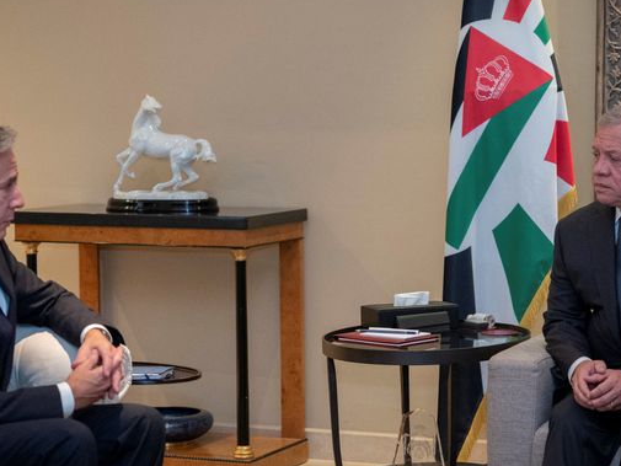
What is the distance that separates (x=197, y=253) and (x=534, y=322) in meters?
1.41

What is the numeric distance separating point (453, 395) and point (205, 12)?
6.56 feet

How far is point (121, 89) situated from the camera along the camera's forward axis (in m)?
5.15

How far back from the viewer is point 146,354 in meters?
5.20

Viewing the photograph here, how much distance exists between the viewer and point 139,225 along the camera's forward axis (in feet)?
15.3

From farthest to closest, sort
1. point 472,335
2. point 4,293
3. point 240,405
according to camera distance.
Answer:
point 240,405 > point 472,335 > point 4,293

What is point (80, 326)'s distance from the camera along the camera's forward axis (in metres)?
3.29

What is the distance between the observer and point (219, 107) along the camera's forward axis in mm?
5020

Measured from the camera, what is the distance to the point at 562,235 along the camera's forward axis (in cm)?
350

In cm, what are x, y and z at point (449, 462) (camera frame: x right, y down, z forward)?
(37, 62, 360)

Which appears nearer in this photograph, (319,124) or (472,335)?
(472,335)

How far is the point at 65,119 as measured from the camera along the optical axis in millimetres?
5248

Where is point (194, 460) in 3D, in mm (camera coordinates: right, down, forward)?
(-403, 793, 4670)

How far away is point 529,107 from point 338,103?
33.5 inches

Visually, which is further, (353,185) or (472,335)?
(353,185)

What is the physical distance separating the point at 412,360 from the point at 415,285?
51.8 inches

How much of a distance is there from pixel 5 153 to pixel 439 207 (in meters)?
2.10

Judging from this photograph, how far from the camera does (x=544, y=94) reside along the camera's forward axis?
4240mm

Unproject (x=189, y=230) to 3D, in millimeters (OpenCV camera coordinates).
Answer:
(-417, -9, 4624)

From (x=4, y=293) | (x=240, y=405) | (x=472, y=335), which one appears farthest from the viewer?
(x=240, y=405)

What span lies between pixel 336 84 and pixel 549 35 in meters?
0.85

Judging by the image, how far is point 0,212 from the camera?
2.97m
